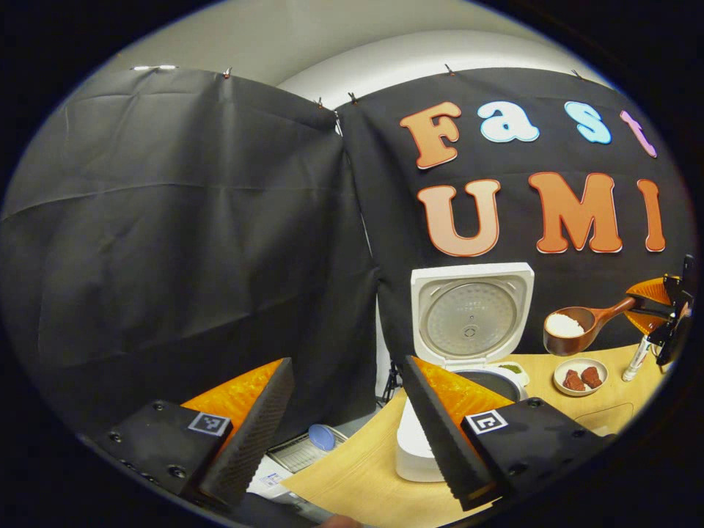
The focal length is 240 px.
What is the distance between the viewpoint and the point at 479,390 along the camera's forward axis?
0.090 metres

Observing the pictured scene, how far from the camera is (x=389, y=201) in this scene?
3.355 feet

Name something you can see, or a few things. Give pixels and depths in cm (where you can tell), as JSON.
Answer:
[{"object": "tabletop", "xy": [359, 477]}, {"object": "rice cooker", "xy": [466, 345], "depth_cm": 43.0}]

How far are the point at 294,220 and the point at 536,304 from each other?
3.076 feet

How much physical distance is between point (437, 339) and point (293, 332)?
0.472 meters

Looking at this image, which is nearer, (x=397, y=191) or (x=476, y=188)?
(x=476, y=188)

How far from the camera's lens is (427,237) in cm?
93.7

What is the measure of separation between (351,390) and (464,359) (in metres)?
0.854

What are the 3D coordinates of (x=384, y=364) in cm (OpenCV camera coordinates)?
(19.5, 67.0, 124.8)

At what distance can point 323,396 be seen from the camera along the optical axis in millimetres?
901

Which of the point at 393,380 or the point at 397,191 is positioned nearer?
the point at 397,191

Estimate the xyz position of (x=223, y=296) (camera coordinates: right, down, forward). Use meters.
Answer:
(-0.327, 0.094, 0.527)

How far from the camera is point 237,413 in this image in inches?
2.85

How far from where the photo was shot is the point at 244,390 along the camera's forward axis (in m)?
0.095

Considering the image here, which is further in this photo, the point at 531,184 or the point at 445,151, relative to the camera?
the point at 445,151

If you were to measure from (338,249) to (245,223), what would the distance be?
0.432m

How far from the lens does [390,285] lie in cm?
109.1

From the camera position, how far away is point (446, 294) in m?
0.414
